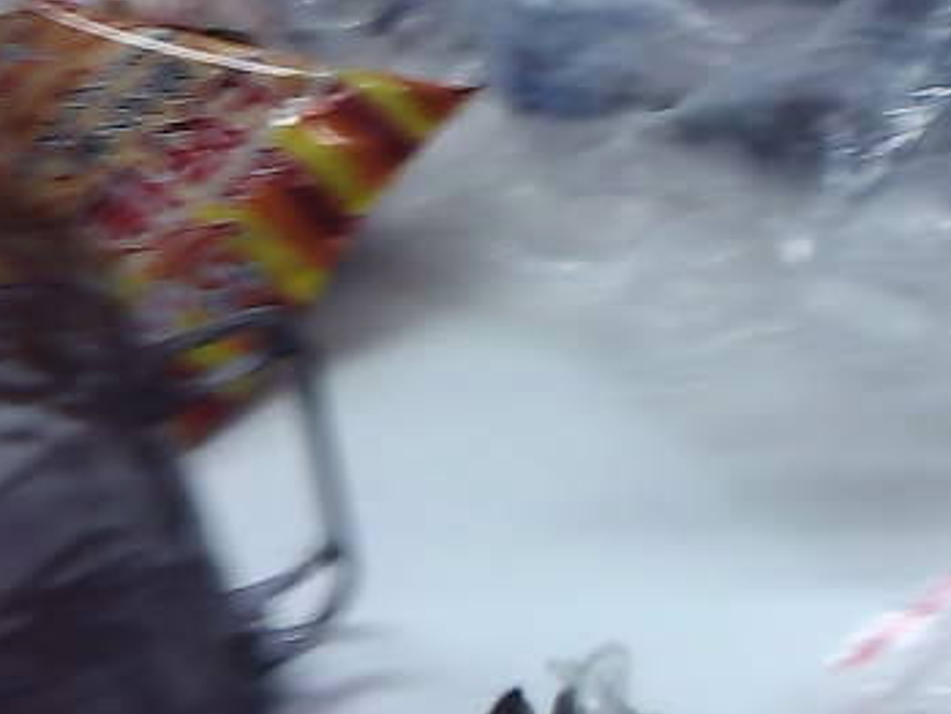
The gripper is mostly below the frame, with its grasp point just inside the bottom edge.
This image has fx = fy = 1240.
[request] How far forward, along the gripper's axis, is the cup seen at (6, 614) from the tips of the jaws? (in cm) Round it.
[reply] 7 cm.
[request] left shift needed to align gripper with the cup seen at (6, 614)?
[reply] Yes.
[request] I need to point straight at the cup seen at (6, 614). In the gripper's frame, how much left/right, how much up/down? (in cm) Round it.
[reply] Left: 10 cm, then down: 8 cm.
